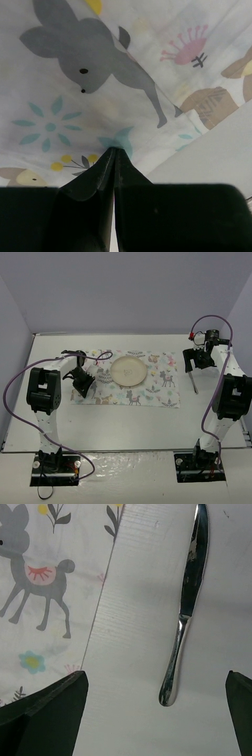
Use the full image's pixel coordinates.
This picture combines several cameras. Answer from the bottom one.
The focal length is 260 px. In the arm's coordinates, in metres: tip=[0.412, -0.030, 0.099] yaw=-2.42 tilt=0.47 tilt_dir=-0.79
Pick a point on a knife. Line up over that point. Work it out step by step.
Knife: pixel (187, 595)
Going straight down, the gripper lands at: (159, 623)
Gap right in the picture ~ 0.025 m
Gap up in the picture ~ 0.026 m
Picture right, in the arm's axes = (cos(yaw), sin(yaw)) = (cos(-2.42), sin(-2.42)) = (-0.751, -0.661)
Picture up, in the arm's axes = (-sin(yaw), cos(yaw)) = (0.661, -0.751)
Move = gap right * picture right + gap up * picture up = 0.025 * (-0.751, -0.661) + 0.026 * (0.661, -0.751) = (-0.002, -0.036) m
New position = tip + move = (0.412, -0.030) + (-0.002, -0.036) = (0.410, -0.066) m
Length of the move = sqrt((-0.002)**2 + (-0.036)**2) = 0.036 m
Already lined up (within 0.02 m)? 0.036 >= 0.02, so no
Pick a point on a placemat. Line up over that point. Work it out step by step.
Placemat: pixel (11, 648)
Going straight down, the gripper lands at: (159, 623)
Gap right in the picture ~ -0.146 m
Gap up in the picture ~ -0.026 m
Picture right, in the arm's axes = (cos(yaw), sin(yaw)) = (cos(-2.42), sin(-2.42)) = (-0.751, -0.661)
Picture up, in the arm's axes = (-sin(yaw), cos(yaw)) = (0.661, -0.751)
Move = gap right * picture right + gap up * picture up = -0.146 * (-0.751, -0.661) + (-0.026) * (0.661, -0.751) = (0.092, 0.116) m
New position = tip + move = (0.412, -0.030) + (0.092, 0.116) = (0.504, 0.086) m
Length of the move = sqrt(0.092**2 + 0.116**2) = 0.148 m
Already lined up (within 0.02 m)? 0.148 >= 0.02, so no
